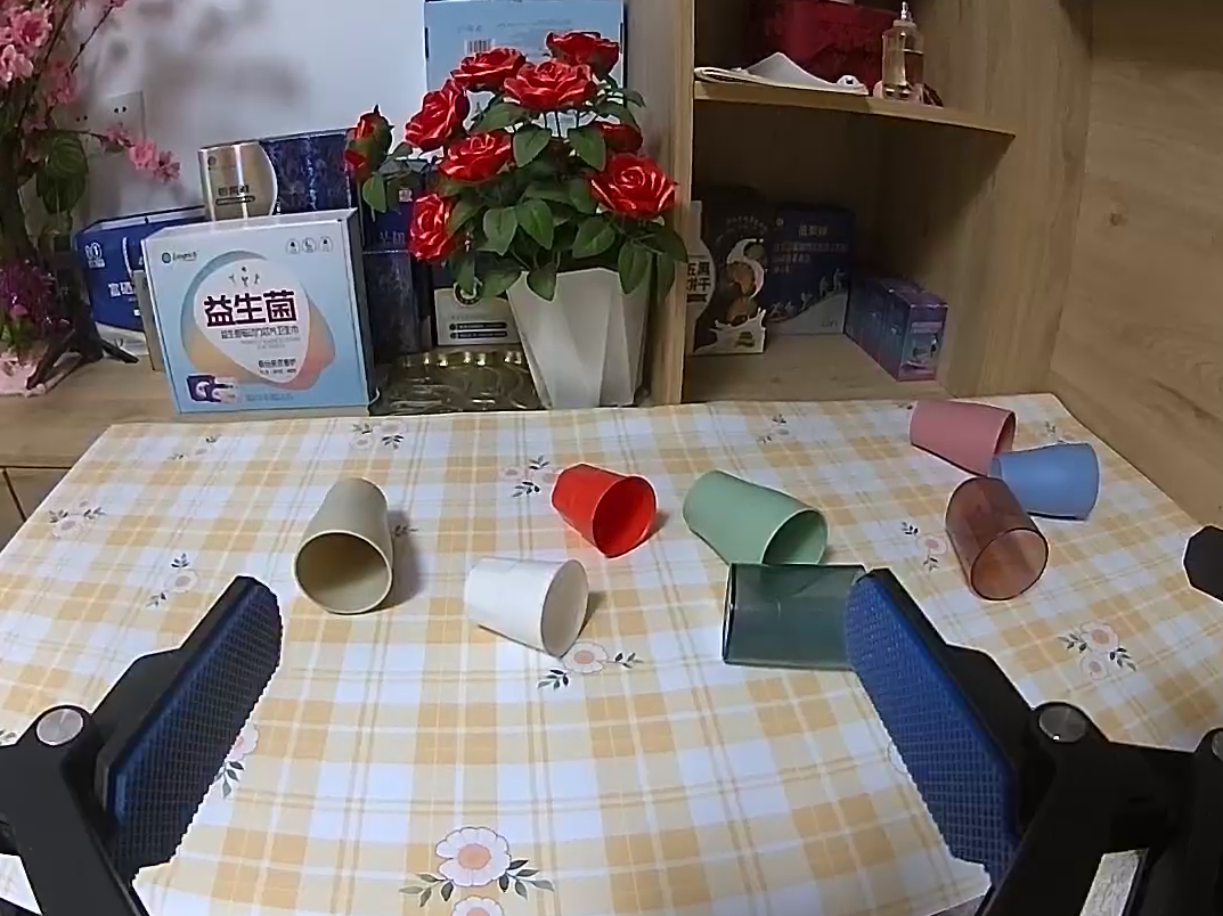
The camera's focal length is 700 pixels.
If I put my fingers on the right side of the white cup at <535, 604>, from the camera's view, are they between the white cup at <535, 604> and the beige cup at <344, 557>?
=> no
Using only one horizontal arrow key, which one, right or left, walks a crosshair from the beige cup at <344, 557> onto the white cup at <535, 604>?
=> right
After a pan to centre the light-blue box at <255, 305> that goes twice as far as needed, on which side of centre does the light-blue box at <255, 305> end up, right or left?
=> right
